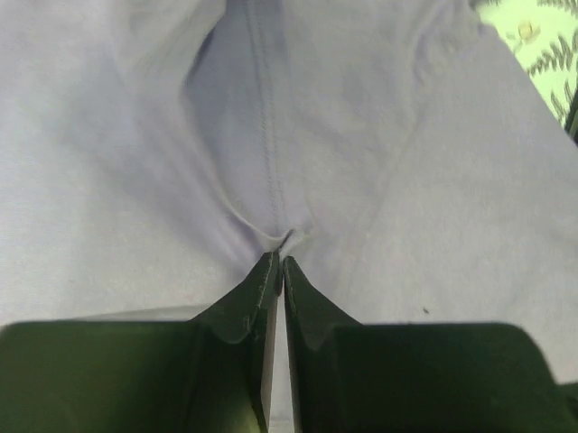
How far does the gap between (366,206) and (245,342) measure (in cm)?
13.4

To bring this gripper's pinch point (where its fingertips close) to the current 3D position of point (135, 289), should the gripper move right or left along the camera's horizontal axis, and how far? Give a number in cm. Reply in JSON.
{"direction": "left", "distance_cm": 7.5}

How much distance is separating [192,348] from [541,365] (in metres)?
0.034

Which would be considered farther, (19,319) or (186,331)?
(19,319)

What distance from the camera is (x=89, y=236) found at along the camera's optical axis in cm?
17.9

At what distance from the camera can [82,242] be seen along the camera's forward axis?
179 millimetres

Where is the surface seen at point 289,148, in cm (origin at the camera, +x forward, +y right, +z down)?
(18.3, 0.4, -3.7)

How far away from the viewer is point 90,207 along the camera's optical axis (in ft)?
0.585

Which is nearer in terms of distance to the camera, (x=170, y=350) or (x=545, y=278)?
(x=170, y=350)

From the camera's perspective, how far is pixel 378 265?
191 mm

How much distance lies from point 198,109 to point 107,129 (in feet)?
0.151

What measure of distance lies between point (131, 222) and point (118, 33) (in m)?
0.093

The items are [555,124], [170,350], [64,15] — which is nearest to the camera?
[170,350]

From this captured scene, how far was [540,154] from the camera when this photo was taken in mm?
192

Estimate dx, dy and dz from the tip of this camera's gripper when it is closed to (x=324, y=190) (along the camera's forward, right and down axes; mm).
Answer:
(36, 24, -33)

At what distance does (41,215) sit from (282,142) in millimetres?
127

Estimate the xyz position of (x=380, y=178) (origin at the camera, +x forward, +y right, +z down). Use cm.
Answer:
(18.7, 5.2, -2.2)

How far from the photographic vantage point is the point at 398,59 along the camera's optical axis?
182 mm

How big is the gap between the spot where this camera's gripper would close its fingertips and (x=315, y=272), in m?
0.045

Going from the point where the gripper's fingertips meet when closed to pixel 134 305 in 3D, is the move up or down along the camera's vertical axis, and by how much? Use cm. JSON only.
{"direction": "down", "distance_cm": 2.7}

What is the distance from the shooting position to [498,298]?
0.645 ft

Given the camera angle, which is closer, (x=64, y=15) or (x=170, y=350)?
(x=170, y=350)

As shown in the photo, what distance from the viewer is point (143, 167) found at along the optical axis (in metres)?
0.178

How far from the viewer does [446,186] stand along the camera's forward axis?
19.0 centimetres

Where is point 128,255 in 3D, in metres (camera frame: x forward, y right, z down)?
(0.181, -0.079, 0.019)

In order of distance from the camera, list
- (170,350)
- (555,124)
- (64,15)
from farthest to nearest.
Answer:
(555,124) → (64,15) → (170,350)

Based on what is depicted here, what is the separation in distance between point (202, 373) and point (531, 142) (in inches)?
8.51
